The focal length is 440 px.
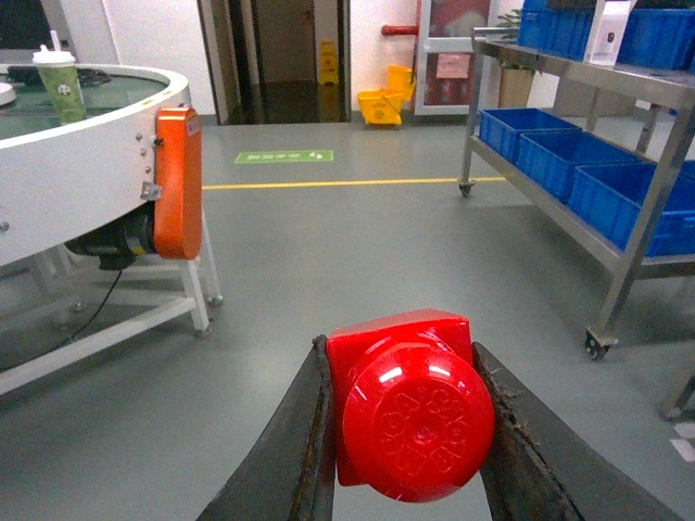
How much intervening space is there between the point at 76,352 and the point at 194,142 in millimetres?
752

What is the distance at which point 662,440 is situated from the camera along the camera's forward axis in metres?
1.271

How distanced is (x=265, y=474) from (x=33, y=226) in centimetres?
114.9

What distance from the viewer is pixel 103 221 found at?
1.110m

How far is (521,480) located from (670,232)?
5.182ft

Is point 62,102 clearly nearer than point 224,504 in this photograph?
No

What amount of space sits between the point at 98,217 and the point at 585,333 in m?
1.586

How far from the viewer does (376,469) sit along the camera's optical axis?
0.248ft

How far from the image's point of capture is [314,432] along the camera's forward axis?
0.071m

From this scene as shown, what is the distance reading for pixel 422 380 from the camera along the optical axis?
0.242ft

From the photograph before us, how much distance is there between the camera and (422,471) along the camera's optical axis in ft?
0.245

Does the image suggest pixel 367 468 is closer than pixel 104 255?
Yes

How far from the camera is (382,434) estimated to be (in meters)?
0.075

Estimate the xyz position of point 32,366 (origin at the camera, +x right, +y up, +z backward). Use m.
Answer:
(-0.957, -0.280, -1.297)

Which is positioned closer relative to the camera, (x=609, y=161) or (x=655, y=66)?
(x=655, y=66)

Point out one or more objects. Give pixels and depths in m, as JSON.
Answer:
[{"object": "red block", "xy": [406, 417], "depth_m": 0.075}]

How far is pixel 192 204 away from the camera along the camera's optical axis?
51.90 inches

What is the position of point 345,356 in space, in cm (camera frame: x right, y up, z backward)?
(-0.2, -1.7, -8.7)
